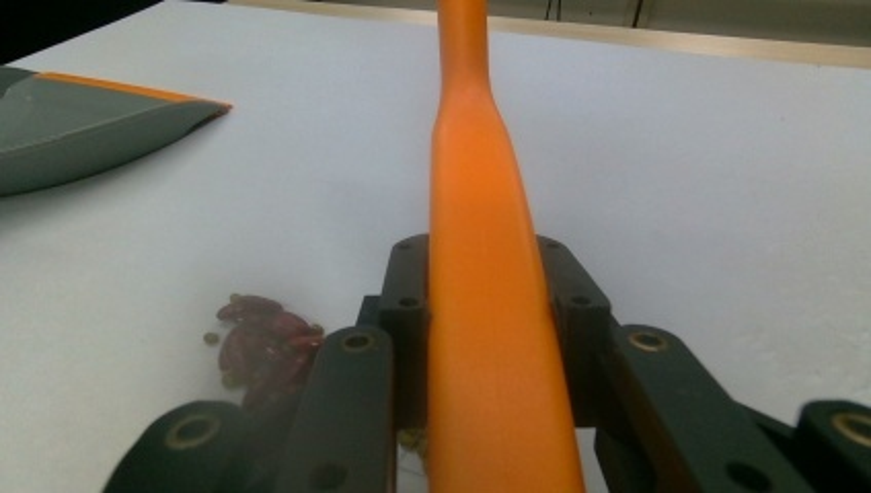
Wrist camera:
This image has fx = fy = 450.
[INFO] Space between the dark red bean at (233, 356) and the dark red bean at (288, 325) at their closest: 0.009 meters
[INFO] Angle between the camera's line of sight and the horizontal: 44°
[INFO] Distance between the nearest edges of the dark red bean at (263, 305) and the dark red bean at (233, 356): 0.009 meters
